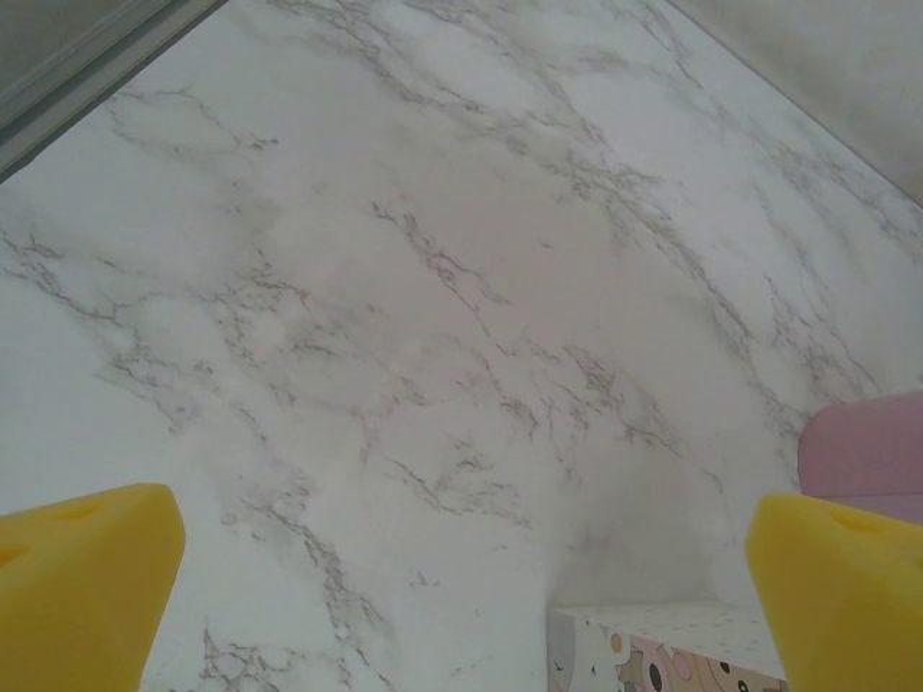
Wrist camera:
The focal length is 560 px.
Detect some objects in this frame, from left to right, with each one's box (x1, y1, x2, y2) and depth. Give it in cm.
patterned cardboard box: [548, 603, 787, 692]; 20.1 cm
pink box: [799, 392, 923, 523]; 32.9 cm

